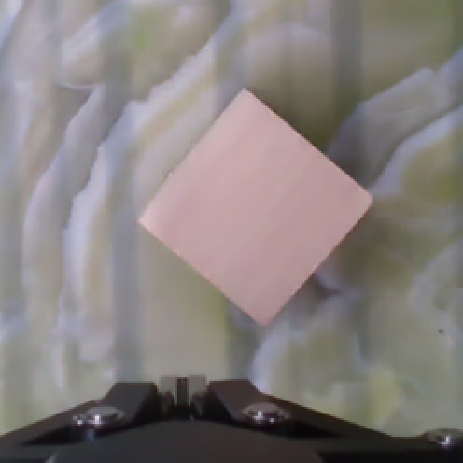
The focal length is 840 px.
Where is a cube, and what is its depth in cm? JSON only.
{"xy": [254, 206], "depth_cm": 24.6}
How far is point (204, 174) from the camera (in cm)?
24.7
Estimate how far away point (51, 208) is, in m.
0.293
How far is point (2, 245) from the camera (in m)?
0.295
